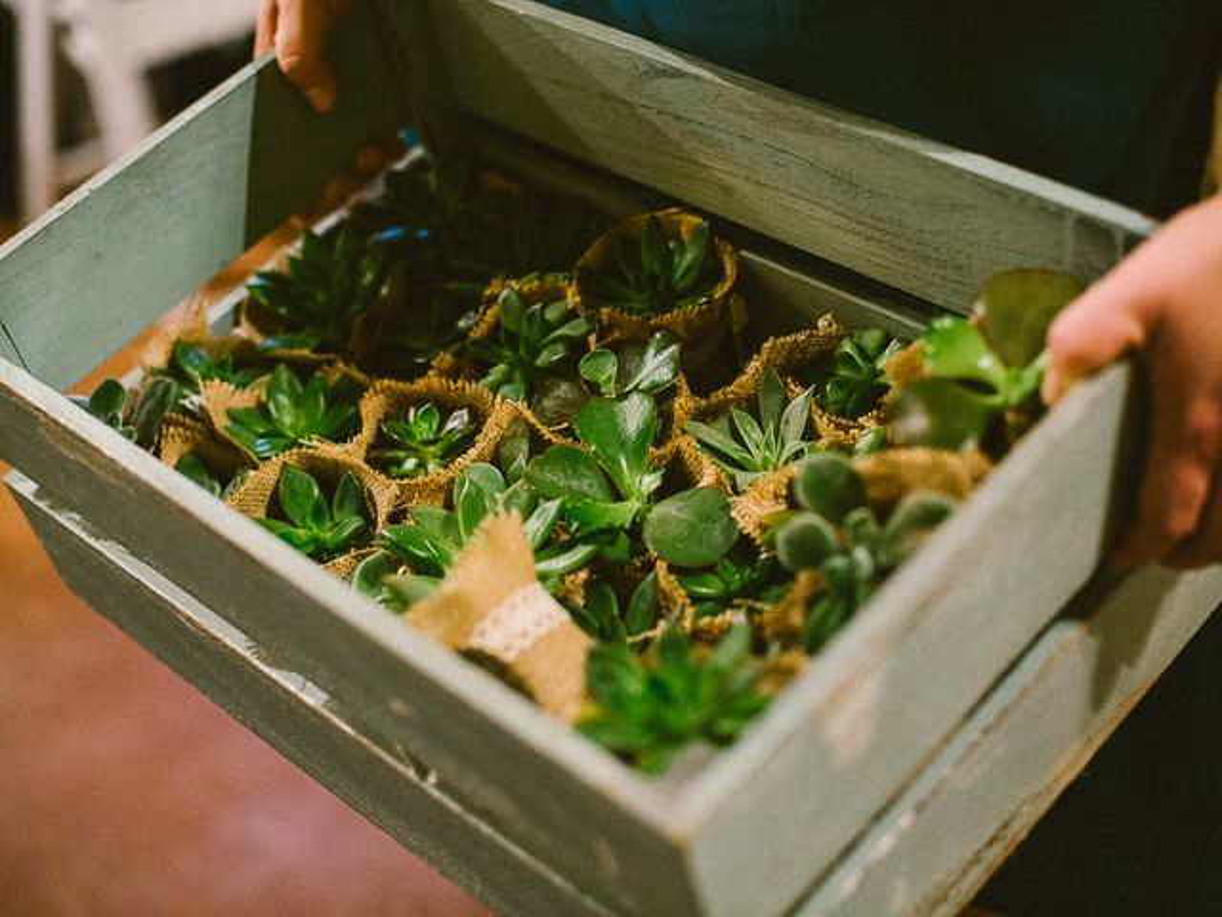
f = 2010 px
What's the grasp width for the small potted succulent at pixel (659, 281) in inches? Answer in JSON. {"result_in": 2.8}
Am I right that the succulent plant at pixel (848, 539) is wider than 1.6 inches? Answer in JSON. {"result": true}
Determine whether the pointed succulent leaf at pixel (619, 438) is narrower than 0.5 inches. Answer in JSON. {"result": false}
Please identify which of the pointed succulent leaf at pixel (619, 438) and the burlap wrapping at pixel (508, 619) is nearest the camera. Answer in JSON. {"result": "burlap wrapping"}
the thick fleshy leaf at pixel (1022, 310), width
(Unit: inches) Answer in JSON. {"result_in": 1.5}
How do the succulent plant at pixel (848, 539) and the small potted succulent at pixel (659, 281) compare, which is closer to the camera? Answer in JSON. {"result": "succulent plant"}
